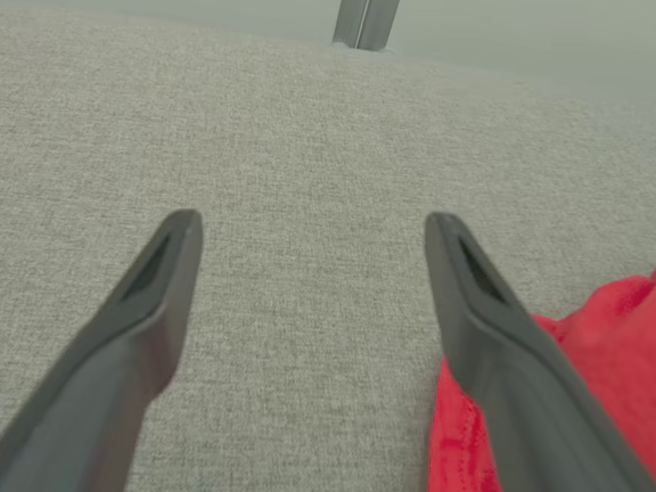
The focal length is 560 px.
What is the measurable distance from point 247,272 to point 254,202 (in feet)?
0.136

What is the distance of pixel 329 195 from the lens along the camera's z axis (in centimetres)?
25.9

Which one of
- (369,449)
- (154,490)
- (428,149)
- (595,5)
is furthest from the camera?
(595,5)

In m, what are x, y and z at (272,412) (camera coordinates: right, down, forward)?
(-0.018, 0.053, 0.182)

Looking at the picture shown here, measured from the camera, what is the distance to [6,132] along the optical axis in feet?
0.809

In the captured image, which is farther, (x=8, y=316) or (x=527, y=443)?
(x=8, y=316)

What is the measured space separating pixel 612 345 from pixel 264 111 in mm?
199

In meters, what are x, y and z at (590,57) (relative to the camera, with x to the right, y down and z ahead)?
(0.357, -0.257, 0.758)

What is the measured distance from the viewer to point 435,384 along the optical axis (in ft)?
0.666

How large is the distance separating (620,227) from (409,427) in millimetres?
173

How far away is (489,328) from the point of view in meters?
0.082

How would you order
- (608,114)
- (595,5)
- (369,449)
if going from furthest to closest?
1. (595,5)
2. (608,114)
3. (369,449)

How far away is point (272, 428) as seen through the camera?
7.06 inches

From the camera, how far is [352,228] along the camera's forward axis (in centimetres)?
24.7

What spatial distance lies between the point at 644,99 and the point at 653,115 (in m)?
0.036

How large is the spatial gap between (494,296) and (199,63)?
29.1cm

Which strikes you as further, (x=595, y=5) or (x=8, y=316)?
(x=595, y=5)

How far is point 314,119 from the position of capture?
30.6 cm

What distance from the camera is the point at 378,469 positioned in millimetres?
179

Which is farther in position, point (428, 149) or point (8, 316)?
point (428, 149)

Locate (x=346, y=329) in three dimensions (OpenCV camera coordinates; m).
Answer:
(0.007, 0.031, 0.210)

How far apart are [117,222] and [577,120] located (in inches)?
12.18

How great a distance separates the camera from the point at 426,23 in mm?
704
